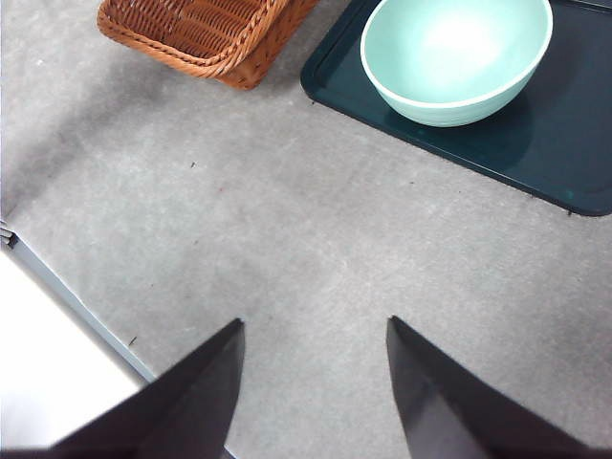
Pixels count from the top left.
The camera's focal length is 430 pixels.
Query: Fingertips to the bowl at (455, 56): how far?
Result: The distance separating the bowl at (455, 56) from the fingertips is 29.3 cm.
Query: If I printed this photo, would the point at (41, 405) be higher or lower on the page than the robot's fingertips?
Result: The point at (41, 405) is lower in the photo.
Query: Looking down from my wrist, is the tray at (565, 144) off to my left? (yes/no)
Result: no
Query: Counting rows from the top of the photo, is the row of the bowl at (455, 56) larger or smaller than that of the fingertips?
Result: The row number is smaller for the bowl at (455, 56).
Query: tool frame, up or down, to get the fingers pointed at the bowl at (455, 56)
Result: To aim directly at the bowl at (455, 56), the end effector must shift, in its own frame, up.
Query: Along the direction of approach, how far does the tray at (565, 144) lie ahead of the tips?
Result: The approach-axis offset between the TCP and the tray at (565, 144) is 18.6 cm.
